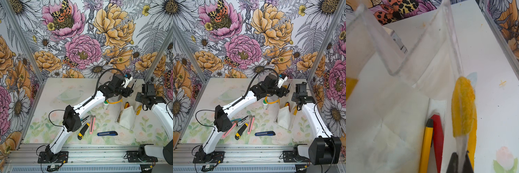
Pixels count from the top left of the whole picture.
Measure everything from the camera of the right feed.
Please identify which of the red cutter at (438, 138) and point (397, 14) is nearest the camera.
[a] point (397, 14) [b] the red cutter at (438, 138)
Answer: b
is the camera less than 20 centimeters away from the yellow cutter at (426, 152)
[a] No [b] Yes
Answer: a
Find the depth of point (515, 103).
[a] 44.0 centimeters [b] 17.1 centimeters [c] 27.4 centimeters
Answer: c
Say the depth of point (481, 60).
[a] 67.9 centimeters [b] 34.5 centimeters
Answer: b
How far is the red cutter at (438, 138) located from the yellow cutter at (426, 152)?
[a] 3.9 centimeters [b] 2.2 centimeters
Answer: a
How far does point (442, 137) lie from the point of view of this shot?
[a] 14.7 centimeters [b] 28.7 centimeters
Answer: b
